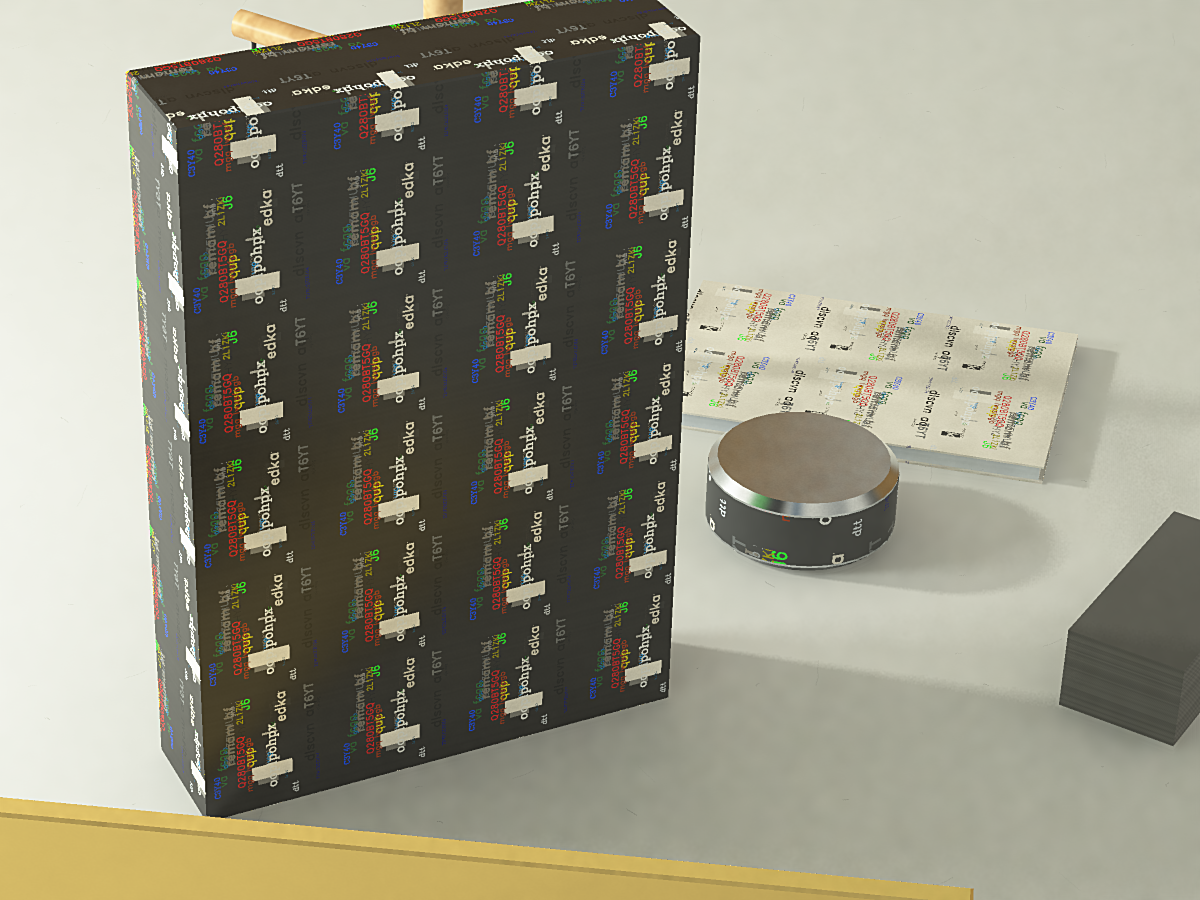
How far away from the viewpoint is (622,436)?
49.92 inches

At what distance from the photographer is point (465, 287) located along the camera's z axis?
1.199 meters

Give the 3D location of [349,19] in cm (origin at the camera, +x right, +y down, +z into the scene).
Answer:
(-14.7, -25.2, 191.3)

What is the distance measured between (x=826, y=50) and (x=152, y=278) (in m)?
0.795

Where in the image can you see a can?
(801,490)

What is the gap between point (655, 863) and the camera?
0.933m

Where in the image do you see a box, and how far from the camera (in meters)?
[411, 386], 1.210 meters

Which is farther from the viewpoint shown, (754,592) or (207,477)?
(754,592)

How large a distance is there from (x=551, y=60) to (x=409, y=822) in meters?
0.309

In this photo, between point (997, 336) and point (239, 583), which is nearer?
point (239, 583)

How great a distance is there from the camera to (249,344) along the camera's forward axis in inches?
46.01

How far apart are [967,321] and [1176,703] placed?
0.336m

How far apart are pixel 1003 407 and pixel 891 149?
290 millimetres

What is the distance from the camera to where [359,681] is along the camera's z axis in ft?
4.163

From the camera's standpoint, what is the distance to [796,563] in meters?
1.426

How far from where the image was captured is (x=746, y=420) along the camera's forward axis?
1521 mm

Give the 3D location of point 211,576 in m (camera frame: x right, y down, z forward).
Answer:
(-0.144, 0.047, 1.212)

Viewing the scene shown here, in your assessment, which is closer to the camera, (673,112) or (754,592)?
(673,112)

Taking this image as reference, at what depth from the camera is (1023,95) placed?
1.851m
